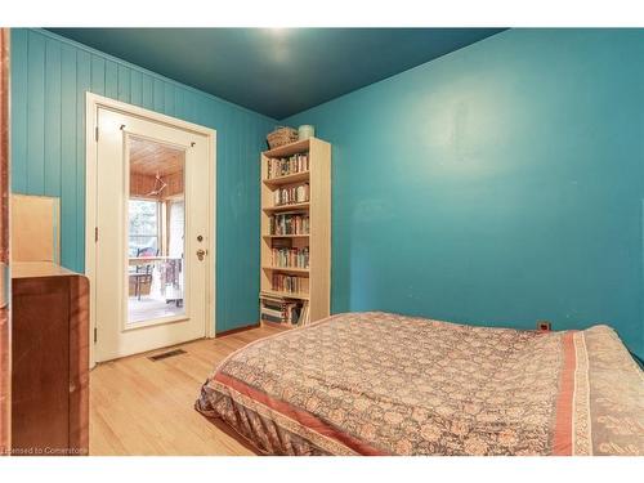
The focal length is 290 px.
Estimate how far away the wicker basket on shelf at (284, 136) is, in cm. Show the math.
Opposite edges: (266, 141), (297, 131)
Actual span ≈ 35.5 cm
Span in pixels = sqrt((297 - 266)^2 + (141 - 131)^2) = 33 px
Distance from the camera = focal length * actual span / span in pixels = 290 * 35.5 / 33 = 312.0 cm
